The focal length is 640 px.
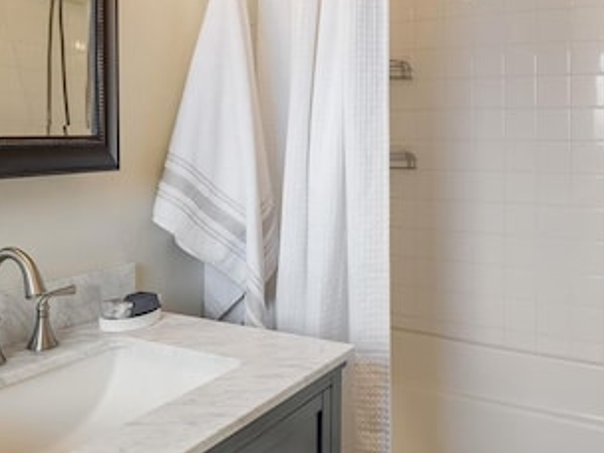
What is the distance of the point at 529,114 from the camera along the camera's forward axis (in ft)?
7.38

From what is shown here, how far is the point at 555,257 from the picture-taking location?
2272mm

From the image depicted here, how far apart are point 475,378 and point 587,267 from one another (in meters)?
0.55

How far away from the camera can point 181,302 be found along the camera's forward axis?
1.73m

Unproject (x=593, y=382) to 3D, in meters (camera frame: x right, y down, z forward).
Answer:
(0.97, 0.51, 2.18)

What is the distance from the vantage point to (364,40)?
1.49m

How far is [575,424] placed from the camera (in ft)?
7.11

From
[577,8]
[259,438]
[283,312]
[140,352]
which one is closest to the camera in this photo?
[259,438]

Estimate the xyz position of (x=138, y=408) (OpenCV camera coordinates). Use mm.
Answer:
(-319, 351, 1290)

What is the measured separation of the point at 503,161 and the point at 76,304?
1.57m

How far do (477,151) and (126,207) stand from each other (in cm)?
136

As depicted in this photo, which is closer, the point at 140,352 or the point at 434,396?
the point at 140,352

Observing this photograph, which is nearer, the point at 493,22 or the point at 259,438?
the point at 259,438

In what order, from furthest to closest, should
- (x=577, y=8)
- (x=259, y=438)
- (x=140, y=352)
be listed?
1. (x=577, y=8)
2. (x=140, y=352)
3. (x=259, y=438)

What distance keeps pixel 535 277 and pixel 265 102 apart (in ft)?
4.00

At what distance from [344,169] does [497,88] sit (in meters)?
1.02

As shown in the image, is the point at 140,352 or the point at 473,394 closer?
the point at 140,352

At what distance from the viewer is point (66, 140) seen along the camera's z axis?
132cm

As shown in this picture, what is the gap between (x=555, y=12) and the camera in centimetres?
217

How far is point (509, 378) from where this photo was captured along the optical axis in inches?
90.4

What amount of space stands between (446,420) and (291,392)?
138cm

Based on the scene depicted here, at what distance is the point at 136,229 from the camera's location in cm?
158

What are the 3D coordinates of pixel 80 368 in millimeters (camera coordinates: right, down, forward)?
(-433, 275, 1291)
